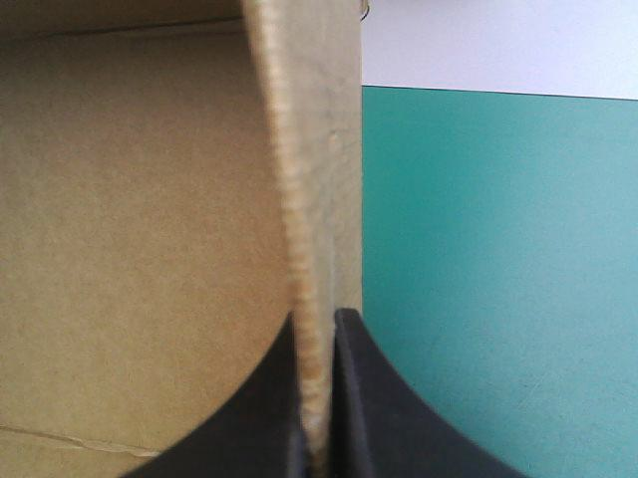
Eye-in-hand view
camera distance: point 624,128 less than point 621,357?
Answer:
No.
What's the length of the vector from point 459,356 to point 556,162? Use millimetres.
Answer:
Roughly 219mm.
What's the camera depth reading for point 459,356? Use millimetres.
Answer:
Roughly 428mm.
